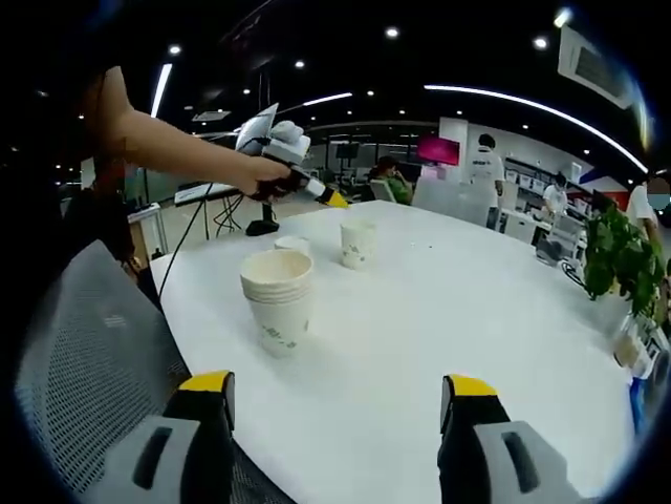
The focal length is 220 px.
the white paper cup located at (x=358, y=231) width (real)	6.6 centimetres
object length the white paper cup located at (x=358, y=231)	10.3 centimetres
